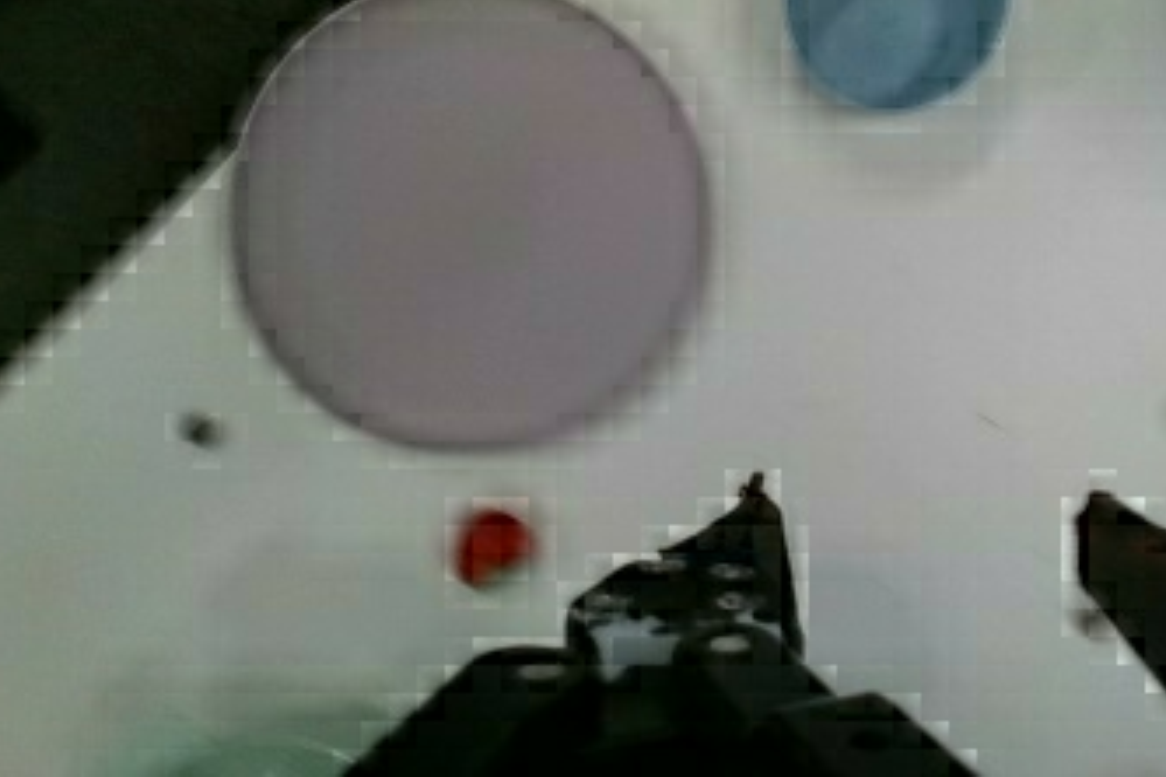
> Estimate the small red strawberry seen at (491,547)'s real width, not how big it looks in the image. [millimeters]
It measures about 38 millimeters.
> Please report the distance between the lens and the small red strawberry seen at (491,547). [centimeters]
Its depth is about 53.5 centimeters.
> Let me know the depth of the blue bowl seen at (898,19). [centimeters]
About 53.7 centimeters.
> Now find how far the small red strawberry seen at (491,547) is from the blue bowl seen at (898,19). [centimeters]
Somewhere around 33.1 centimeters.
